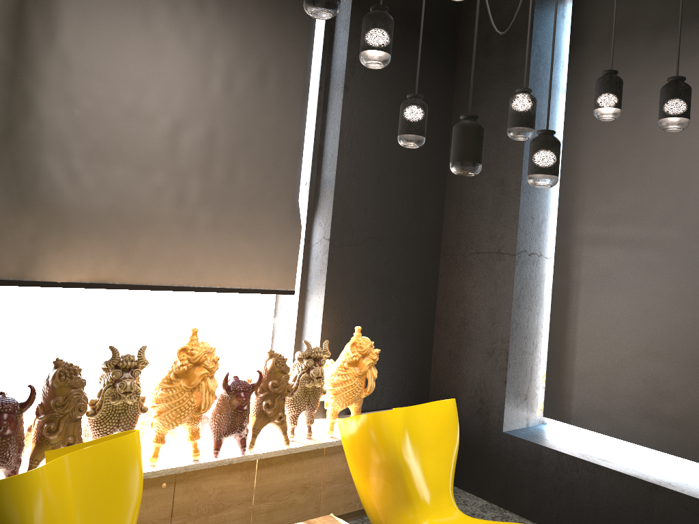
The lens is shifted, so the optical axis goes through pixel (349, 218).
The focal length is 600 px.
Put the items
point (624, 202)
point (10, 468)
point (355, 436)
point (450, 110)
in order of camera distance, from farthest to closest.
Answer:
point (450, 110), point (624, 202), point (355, 436), point (10, 468)

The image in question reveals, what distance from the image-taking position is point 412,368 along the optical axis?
14.8 ft

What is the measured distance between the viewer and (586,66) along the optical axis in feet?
14.4

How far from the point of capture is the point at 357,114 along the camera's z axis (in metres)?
4.13

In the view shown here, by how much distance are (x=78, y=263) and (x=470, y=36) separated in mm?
3267

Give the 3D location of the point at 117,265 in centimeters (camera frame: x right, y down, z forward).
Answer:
(-127, 26, 332)

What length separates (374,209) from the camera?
4238 mm

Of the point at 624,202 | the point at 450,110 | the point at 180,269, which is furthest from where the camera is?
the point at 450,110

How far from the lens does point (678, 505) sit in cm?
324

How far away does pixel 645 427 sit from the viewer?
381 cm

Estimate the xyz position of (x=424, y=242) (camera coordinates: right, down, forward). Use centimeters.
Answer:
(57, 18, 458)

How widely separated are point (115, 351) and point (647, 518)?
9.76 feet

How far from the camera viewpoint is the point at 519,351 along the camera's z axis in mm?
4213

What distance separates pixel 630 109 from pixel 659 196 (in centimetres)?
64

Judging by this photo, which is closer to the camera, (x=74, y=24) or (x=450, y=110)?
(x=74, y=24)

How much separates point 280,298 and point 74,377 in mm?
1846

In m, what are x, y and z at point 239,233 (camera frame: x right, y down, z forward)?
(-0.69, 0.09, 3.79)

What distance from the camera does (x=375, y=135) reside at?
4.24m

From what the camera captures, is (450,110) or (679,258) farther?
(450,110)

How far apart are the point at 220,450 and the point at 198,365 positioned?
570 millimetres

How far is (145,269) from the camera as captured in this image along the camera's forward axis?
341 cm

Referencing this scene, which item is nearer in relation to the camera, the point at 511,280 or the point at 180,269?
the point at 180,269

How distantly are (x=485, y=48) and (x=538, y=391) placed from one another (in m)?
2.57
